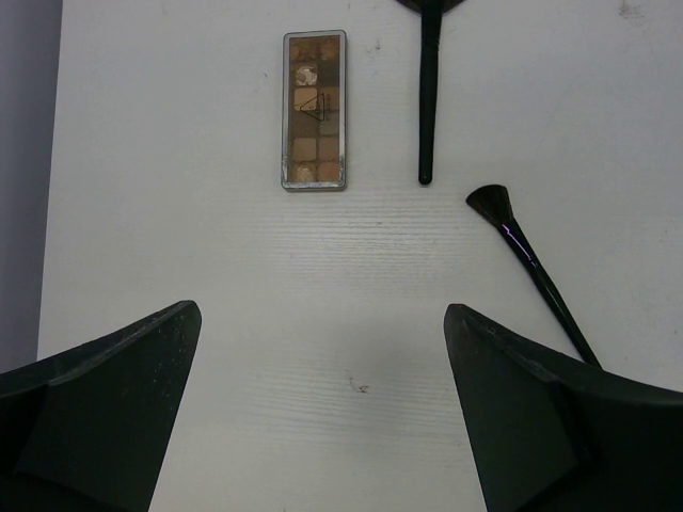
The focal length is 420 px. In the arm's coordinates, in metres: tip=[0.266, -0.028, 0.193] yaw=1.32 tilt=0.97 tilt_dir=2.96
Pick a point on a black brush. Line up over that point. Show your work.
Black brush: pixel (429, 95)
Going straight down, the gripper lands at: (352, 304)
Offset right in the image ≈ 0.060 m
Offset up in the image ≈ 0.162 m
Image right, in the arm's axes = (cos(yaw), sin(yaw)) = (cos(1.32), sin(1.32)) = (0.248, 0.969)
Image up, in the arm's axes = (-sin(yaw), cos(yaw)) = (-0.969, 0.248)
Move = offset right · image right + offset up · image up = 0.060 · (0.248, 0.969) + 0.162 · (-0.969, 0.248) = (-0.142, 0.098) m
New position = tip + move = (0.266, -0.028) + (-0.142, 0.098) = (0.124, 0.070) m
Length of the move = √((-0.142)² + 0.098²) = 0.173 m
Already lined up (within 0.02 m)? 0.173 ≥ 0.02, so no
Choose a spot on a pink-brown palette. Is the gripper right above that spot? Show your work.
Pink-brown palette: pixel (314, 110)
Going straight down, the gripper lands at: (352, 304)
Offset right in the image ≈ -0.031 m
Offset up in the image ≈ 0.155 m
Image right, in the arm's axes = (cos(yaw), sin(yaw)) = (cos(1.32), sin(1.32)) = (0.248, 0.969)
Image up, in the arm's axes = (-sin(yaw), cos(yaw)) = (-0.969, 0.248)
Move = offset right · image right + offset up · image up = -0.031 · (0.248, 0.969) + 0.155 · (-0.969, 0.248) = (-0.158, 0.008) m
New position = tip + move = (0.266, -0.028) + (-0.158, 0.008) = (0.108, -0.020) m
Length of the move = √((-0.158)² + 0.008²) = 0.158 m
Lined up (within 0.02 m)? 0.158 ≥ 0.02, so no
